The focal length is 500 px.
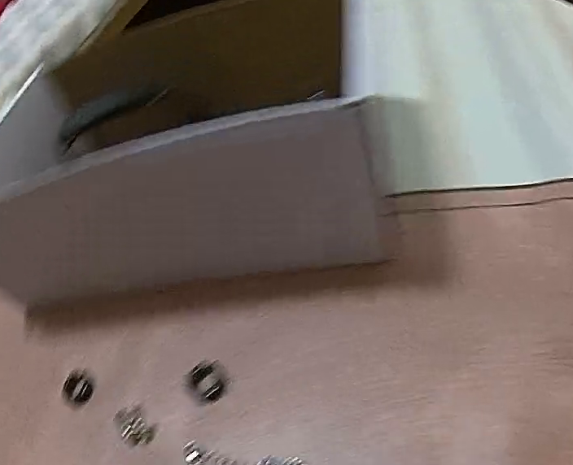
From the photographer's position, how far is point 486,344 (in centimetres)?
14.8

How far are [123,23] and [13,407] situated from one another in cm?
83.9

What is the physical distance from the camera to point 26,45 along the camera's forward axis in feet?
1.940

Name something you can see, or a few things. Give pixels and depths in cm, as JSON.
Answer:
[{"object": "box", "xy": [187, 227], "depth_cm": 17.6}]

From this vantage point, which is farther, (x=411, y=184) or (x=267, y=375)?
(x=411, y=184)

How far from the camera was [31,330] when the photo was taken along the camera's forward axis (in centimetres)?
21.2

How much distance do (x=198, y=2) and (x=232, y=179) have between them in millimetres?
1990

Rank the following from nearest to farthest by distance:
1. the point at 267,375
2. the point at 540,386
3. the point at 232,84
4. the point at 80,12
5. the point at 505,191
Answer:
the point at 540,386, the point at 267,375, the point at 505,191, the point at 232,84, the point at 80,12

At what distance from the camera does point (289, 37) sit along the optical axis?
0.238 m

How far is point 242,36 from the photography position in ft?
0.783

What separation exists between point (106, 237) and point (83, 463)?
0.083 metres

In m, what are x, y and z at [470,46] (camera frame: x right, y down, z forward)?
(0.103, -0.117, 0.273)

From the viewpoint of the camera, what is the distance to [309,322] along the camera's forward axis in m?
0.171

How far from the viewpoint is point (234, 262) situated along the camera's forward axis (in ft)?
0.622

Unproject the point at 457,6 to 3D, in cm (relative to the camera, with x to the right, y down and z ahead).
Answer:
(10.9, -16.4, 31.1)

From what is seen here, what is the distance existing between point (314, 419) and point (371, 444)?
20mm

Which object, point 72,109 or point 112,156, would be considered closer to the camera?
point 112,156

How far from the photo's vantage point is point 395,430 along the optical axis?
13.7 cm
